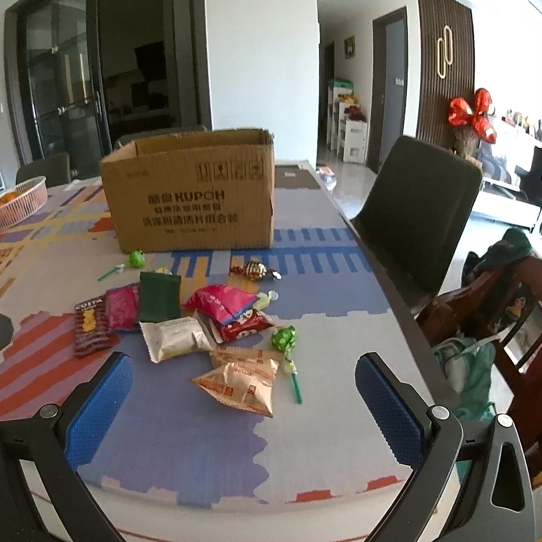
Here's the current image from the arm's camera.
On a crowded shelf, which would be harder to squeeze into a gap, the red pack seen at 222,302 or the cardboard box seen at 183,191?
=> The cardboard box.
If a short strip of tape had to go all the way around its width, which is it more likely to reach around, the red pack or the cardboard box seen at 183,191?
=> The red pack.
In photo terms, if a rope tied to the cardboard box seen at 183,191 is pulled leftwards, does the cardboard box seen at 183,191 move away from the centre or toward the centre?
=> Away from the centre.
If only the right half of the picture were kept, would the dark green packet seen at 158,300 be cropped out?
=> Yes.
